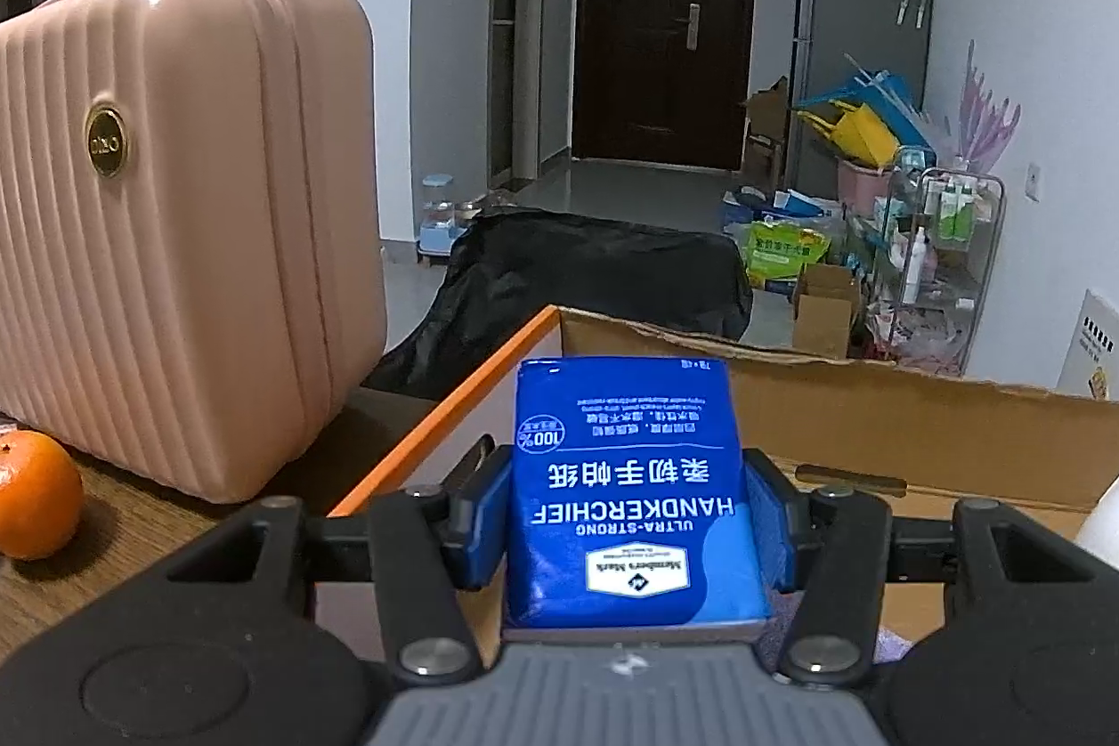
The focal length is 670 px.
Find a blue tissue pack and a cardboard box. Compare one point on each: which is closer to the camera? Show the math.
Blue tissue pack: pixel (628, 530), depth ≈ 12.7 cm
Cardboard box: pixel (825, 296), depth ≈ 188.6 cm
Depths: 12.7 < 188.6
Answer: blue tissue pack
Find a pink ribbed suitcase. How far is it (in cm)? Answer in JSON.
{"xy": [153, 196], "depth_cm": 19.0}
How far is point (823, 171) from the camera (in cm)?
264.2
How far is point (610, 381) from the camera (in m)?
0.16
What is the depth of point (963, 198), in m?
1.53
